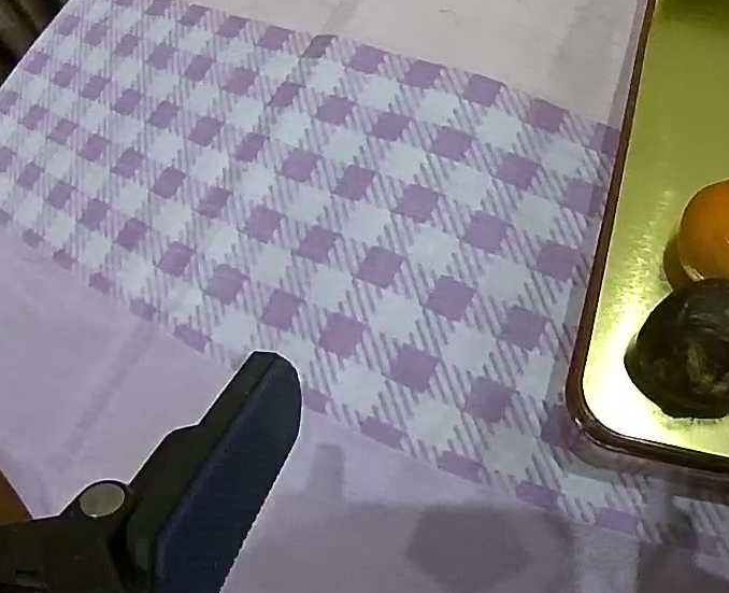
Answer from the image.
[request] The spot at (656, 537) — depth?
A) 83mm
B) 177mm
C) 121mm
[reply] B) 177mm
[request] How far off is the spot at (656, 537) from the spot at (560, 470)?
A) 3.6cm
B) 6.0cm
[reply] A) 3.6cm
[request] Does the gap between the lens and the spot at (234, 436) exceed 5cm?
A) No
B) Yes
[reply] B) Yes
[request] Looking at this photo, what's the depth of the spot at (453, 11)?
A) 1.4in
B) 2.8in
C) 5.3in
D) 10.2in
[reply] D) 10.2in
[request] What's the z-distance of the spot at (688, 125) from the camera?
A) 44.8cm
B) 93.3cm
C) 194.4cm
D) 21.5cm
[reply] D) 21.5cm
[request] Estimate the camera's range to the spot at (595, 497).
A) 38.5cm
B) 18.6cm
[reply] B) 18.6cm
